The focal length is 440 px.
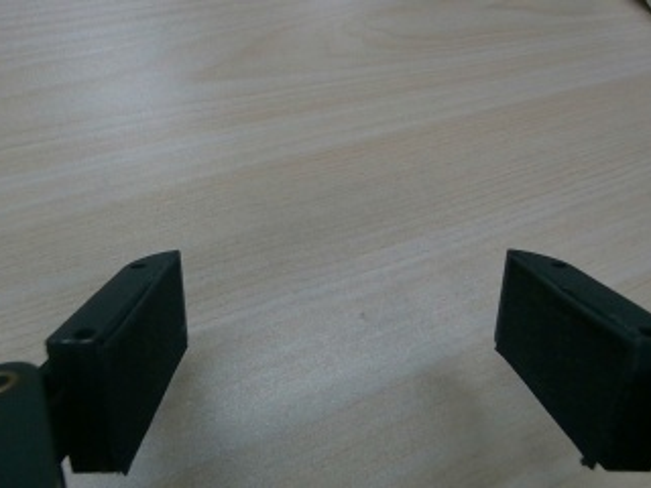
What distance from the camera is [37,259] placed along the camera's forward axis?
0.120m

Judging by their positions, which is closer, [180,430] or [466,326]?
[180,430]

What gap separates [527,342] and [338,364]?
0.046 meters

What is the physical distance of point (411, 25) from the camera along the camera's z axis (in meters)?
0.212

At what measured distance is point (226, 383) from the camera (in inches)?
4.23

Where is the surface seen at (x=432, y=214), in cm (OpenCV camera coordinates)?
(3.4, -0.9, 14.3)

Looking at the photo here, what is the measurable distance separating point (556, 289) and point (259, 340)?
0.070m

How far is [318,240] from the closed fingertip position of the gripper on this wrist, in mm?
23

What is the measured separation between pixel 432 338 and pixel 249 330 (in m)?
0.049

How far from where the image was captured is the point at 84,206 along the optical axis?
5.21 inches

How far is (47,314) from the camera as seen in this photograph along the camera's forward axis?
11.2 centimetres

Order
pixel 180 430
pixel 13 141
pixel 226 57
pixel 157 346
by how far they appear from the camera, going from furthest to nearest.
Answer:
pixel 226 57 → pixel 13 141 → pixel 180 430 → pixel 157 346

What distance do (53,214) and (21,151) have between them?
3.2 cm

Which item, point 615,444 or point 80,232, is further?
point 80,232

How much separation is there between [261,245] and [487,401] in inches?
2.91

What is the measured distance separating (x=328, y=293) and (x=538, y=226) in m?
0.073

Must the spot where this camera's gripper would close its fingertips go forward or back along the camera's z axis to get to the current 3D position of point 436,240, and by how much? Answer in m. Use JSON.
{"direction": "forward", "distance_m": 0.023}

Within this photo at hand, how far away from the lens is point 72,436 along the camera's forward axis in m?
0.064

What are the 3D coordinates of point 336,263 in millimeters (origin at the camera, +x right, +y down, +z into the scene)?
(3, 6, 130)

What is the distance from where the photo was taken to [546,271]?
85 mm

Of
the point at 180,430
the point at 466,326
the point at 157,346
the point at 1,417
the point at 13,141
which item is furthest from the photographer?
the point at 13,141

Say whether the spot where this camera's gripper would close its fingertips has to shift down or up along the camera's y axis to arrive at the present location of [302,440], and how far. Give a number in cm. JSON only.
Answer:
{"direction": "down", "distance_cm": 3.8}

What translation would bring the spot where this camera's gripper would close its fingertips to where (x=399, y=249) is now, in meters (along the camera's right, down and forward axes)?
(0.017, -0.006, 0.021)

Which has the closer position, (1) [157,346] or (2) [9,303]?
(1) [157,346]

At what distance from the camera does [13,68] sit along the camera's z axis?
165 millimetres

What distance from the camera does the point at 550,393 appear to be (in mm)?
82

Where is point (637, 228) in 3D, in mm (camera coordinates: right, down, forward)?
(102, -5, 148)
